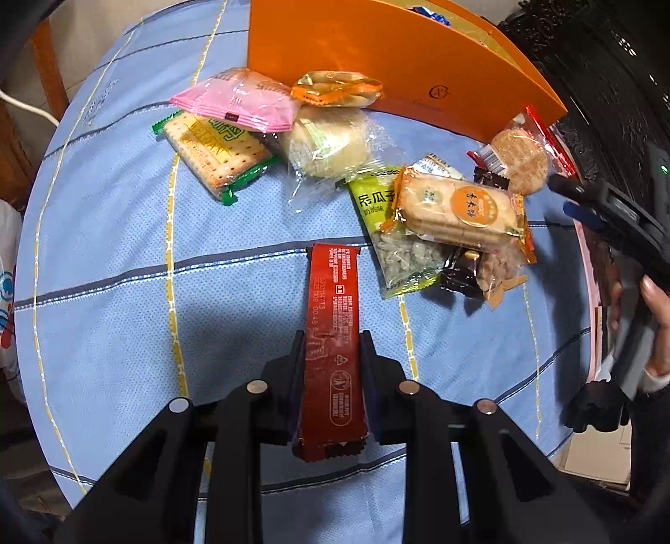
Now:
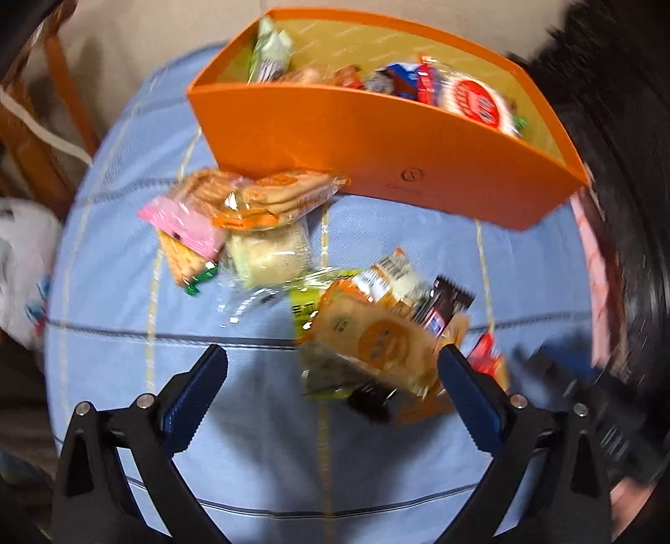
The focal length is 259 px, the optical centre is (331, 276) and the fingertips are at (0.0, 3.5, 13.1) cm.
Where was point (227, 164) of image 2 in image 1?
[264, 70]
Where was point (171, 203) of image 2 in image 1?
[224, 83]
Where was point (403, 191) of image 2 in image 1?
[425, 108]
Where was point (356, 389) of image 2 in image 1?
[440, 272]
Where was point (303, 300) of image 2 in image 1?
[370, 189]
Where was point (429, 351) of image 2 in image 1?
[512, 204]
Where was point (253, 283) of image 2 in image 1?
[330, 164]
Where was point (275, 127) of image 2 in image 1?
[327, 28]
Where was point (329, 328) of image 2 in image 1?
[418, 200]
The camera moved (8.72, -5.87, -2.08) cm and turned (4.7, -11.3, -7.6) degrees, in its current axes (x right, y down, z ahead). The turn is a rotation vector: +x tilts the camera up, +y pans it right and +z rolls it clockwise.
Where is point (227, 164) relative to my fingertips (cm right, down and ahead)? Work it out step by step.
Same point in image 1: (264, 70)
Lens distortion: large, but it has little effect on this depth
With the camera's turn undone = (264, 70) rotated by (-4.7, 11.3, 7.6) degrees = (343, 103)
Disparity in x = 343 - 227 = 116 px
Pixels from centre = 343 - 331 = 12 px
Depth = (focal length · move right - pixels from centre · move ahead) / disparity = (259 · 8.72 - 12 · (-2.08)) / 116 = (2258.48 - (-24.96)) / 116 = 2283.44 / 116 = 19.7 cm
Right of the camera ≈ -9.1 cm
Down from the camera ≈ -9.8 cm
From the fingertips = (right, down, depth) - fingertips = (-9.1, -9.8, 19.7) - (0.0, 3.5, 13.1) = (-9.1, -13.3, 6.6) cm
Is that point where the fingertips would close? no
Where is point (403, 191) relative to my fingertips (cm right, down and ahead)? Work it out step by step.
Same point in image 1: (425, 108)
Lens distortion: too large to triangulate
Depth by eye ≈ 21.0 cm
Right of the camera ≈ 6.2 cm
Down from the camera ≈ -7.4 cm
From the fingertips = (right, down, depth) - fingertips = (6.2, -7.4, 21.0) - (0.0, 3.5, 13.1) = (6.2, -10.9, 7.9) cm
Is that point where the fingertips would close? no
